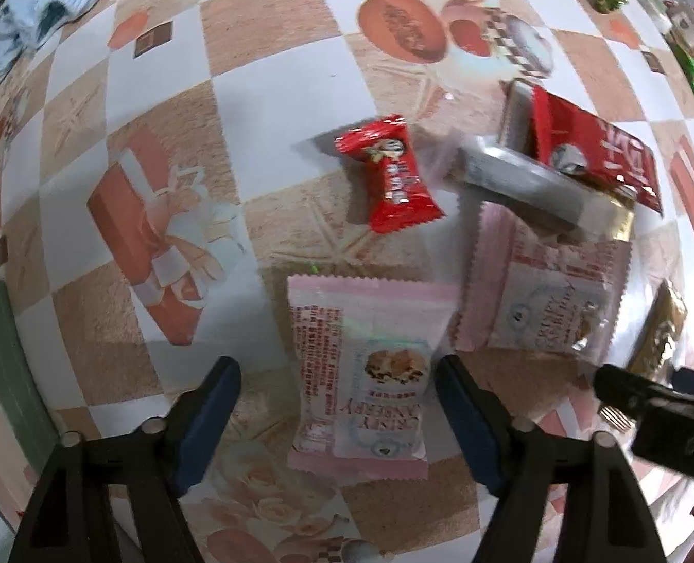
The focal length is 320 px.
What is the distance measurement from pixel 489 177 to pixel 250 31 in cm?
11.9

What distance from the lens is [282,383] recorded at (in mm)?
111

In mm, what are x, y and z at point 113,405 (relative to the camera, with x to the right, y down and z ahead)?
(-110, 59, 111)

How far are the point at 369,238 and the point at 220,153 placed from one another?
0.213 feet

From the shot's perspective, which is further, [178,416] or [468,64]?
[468,64]

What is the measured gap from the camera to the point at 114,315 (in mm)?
110

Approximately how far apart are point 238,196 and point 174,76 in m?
0.070

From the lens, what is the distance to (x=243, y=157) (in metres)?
0.106

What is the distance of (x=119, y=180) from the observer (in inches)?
4.19

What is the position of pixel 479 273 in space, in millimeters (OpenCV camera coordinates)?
(48, -3, 109)

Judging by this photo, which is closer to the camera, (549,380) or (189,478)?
(189,478)

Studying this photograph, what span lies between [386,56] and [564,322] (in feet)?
0.428

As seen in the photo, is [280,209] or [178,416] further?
[280,209]

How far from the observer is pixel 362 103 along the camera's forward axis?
105 mm

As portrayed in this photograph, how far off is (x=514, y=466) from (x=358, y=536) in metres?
0.098

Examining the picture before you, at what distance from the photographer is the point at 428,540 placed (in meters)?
0.113

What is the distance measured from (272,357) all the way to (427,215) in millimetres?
74

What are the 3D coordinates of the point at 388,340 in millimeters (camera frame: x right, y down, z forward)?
(14, 19, 104)

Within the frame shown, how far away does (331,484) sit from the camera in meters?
0.114

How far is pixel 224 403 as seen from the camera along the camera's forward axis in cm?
9.2

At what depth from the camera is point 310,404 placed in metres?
0.109
